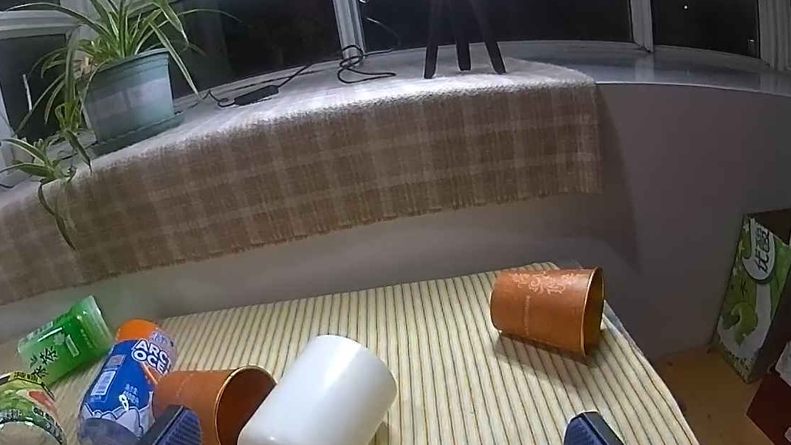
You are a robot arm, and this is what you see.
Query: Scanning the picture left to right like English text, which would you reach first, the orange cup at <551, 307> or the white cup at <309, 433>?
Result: The white cup.
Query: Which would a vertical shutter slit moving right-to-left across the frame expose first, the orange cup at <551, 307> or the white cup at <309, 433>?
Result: The orange cup.
